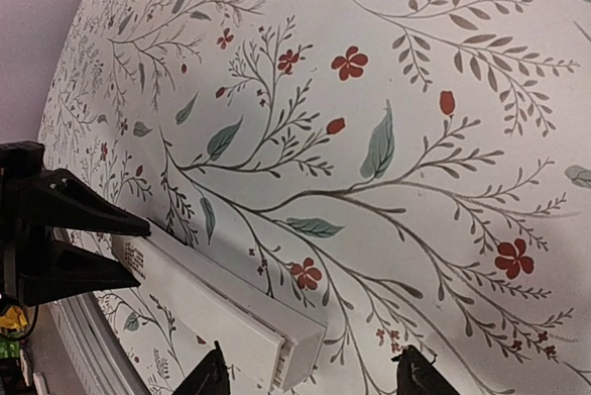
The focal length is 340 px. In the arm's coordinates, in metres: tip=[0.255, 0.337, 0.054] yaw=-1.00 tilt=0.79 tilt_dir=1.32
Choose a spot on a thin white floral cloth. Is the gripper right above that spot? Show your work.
Thin white floral cloth: at (384, 131)
Where the gripper would land: (375, 325)
Offset right in the picture: about 0.006 m
Offset up in the picture: about 0.078 m
Picture right, in the arm's axes = (cos(yaw), sin(yaw)) = (cos(-1.00), sin(-1.00)) = (0.540, -0.841)
Picture up, in the arm's axes = (-sin(yaw), cos(yaw)) = (0.841, 0.540)
Move = offset right * picture right + offset up * picture up = 0.006 * (0.540, -0.841) + 0.078 * (0.841, 0.540) = (0.069, 0.037) m
New position = tip + move = (0.255, 0.337) + (0.069, 0.037) = (0.324, 0.374) m
Length of the move = sqrt(0.069^2 + 0.037^2) = 0.078 m
Lined up (within 0.02 m)? 0.078 >= 0.02, so no
